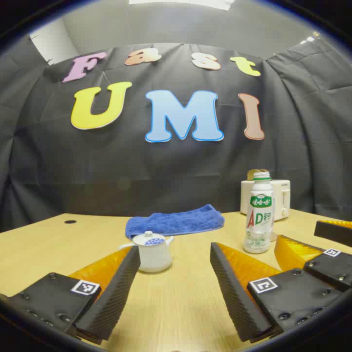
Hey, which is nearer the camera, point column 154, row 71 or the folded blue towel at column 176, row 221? folded blue towel at column 176, row 221
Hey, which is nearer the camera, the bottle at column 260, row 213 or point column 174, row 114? bottle at column 260, row 213
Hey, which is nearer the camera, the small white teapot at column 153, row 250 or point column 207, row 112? small white teapot at column 153, row 250
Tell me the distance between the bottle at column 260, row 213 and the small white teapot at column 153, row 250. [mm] 228
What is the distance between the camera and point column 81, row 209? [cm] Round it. 70
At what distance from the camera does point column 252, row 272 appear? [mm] 78
